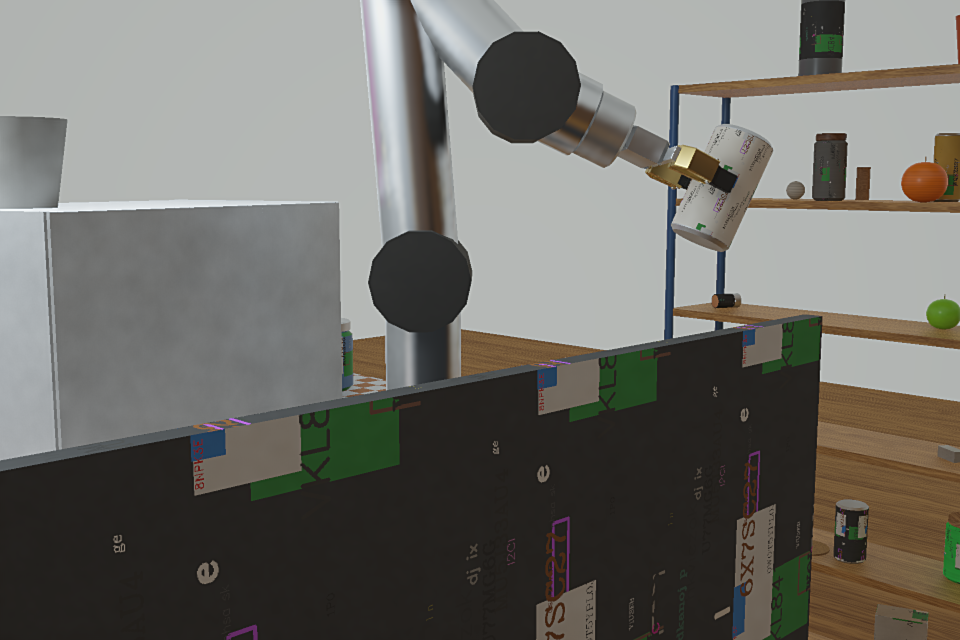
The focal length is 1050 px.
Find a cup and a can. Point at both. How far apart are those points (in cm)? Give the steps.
Cup: pixel (31, 161), depth: about 94.7 cm
Can: pixel (714, 206), depth: about 109.1 cm
Gap across the image: about 64.6 cm
Depth gap = 109.1 - 94.7 = 14.4 cm
Distance = sqrt(gap across the image^2 + depth gap^2) = sqrt(64.6^2 + 14.4^2) = 66.2 cm
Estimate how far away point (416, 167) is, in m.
1.08
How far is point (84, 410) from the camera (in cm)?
91.0
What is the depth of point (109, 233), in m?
0.92
